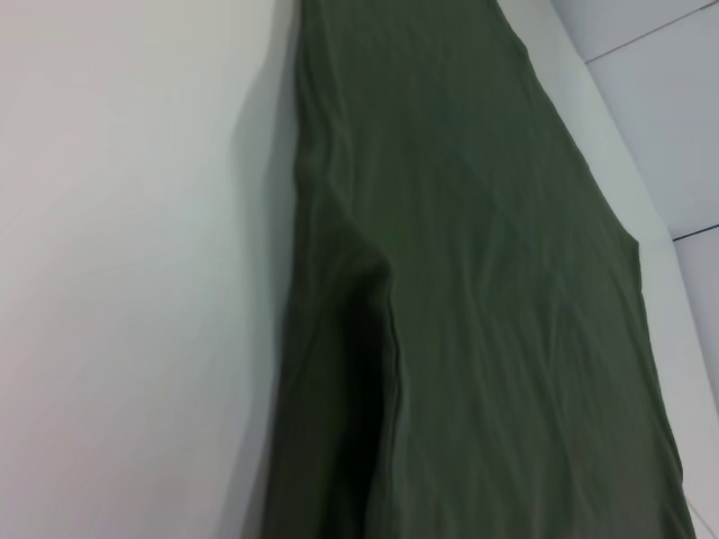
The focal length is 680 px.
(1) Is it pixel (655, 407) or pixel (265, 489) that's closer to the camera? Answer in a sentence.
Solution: Pixel (265, 489) is closer to the camera.
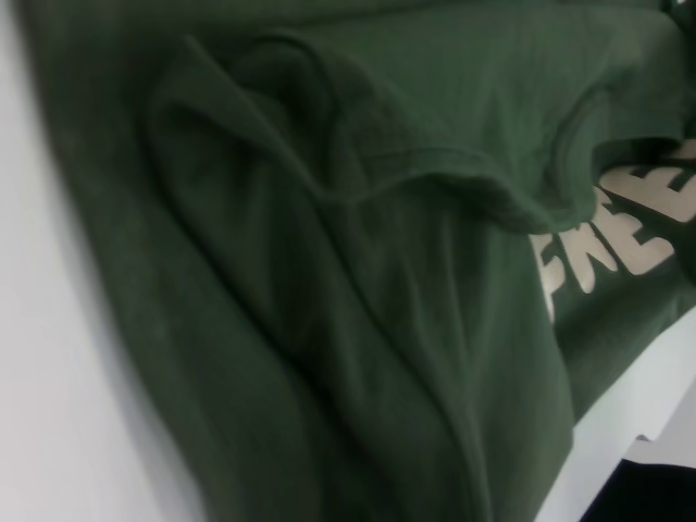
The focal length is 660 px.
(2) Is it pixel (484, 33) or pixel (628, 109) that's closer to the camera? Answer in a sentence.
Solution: Pixel (484, 33) is closer to the camera.
